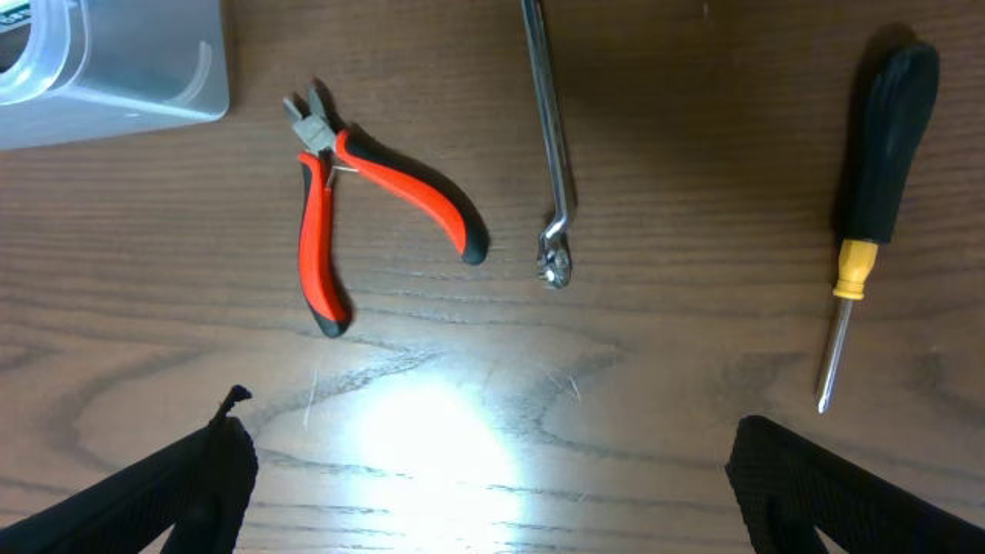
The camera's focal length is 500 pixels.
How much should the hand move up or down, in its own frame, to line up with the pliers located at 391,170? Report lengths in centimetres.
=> up by 2.4
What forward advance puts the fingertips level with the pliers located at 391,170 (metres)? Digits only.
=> 0.137
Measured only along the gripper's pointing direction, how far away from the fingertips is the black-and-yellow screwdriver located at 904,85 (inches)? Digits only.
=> 5.1
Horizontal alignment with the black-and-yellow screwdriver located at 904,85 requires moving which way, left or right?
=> right
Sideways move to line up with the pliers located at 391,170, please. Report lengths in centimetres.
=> left by 4.1
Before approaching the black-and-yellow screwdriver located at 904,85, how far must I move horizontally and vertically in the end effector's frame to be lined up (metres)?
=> right by 0.156, up by 0.059
